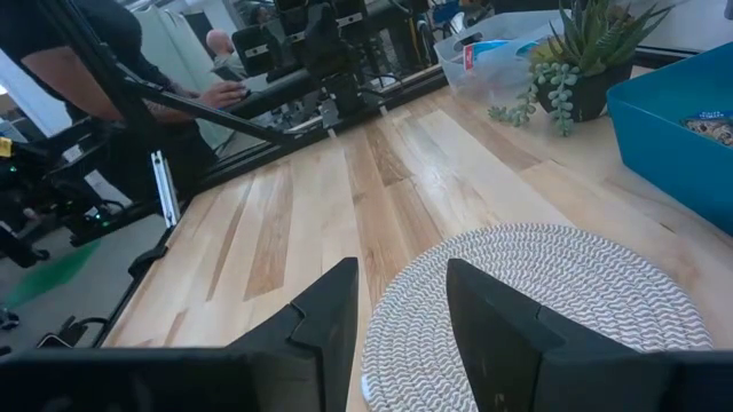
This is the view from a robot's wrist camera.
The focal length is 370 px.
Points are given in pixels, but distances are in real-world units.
How distant is the point at <542, 324> from the point at <395, 203>? A rough figure will do.
Answer:
About 14 in apart.
Give me the depth of the point at <438, 267>. A rough figure will do.
Answer:
About 12 in from the camera.
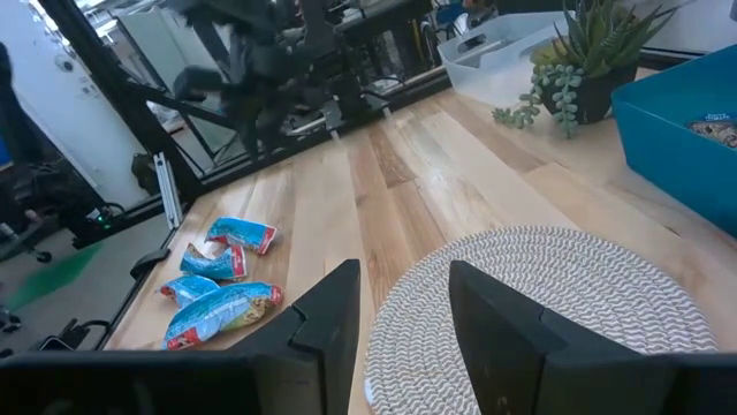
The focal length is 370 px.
How distant is the point at <650, 322> from the point at <176, 300>? A rough figure will do.
Answer:
About 17 in apart.
Give me the depth of the point at <465, 191>. A rough figure will do.
Answer:
About 16 in from the camera.
